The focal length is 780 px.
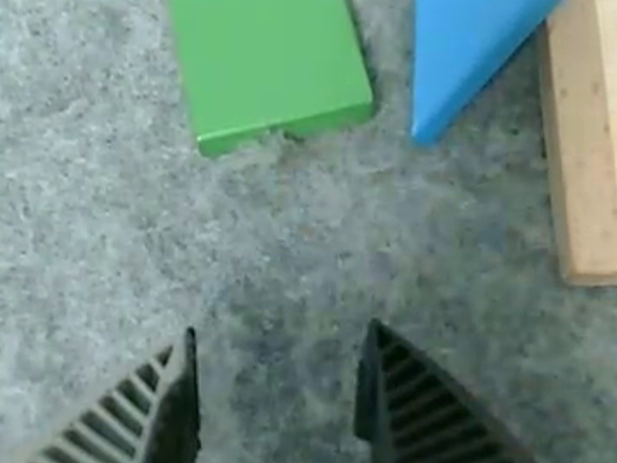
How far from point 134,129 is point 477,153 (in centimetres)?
7.1

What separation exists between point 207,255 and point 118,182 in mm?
25

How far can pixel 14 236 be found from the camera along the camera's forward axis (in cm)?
16.0

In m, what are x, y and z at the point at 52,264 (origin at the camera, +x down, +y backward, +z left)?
(0.007, -0.158, 0.052)

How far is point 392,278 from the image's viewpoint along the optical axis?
0.15m

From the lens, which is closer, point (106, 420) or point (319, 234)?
point (106, 420)

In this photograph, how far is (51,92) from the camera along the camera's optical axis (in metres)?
0.17

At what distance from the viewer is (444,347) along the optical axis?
0.15 m

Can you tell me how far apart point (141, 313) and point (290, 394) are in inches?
1.33

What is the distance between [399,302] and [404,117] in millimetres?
38

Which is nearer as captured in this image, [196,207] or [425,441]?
[425,441]

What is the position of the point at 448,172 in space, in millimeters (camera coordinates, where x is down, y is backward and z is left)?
(-12, -157, -28)

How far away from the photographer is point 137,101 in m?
0.17

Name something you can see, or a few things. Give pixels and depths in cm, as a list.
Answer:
- green square (266, 49): 15.6 cm
- light blue triangle (479, 9): 15.0 cm

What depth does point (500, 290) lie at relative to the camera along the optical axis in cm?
15.1

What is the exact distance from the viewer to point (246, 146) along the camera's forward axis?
15.7 cm

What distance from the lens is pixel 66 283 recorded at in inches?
6.17
